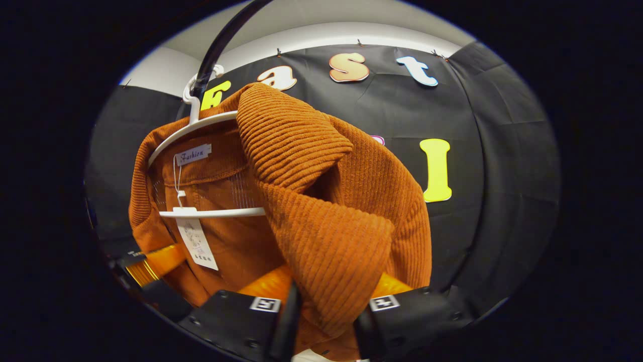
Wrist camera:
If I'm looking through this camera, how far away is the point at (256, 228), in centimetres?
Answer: I'd estimate 13.7 centimetres.
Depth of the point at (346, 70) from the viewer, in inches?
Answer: Approximately 23.4 inches.
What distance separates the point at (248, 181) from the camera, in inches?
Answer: About 5.3 inches from the camera.
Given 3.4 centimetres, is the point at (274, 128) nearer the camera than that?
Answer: No.
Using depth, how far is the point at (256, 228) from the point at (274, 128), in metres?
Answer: About 0.105 metres, straight-line.
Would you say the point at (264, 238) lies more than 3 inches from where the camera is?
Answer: Yes.
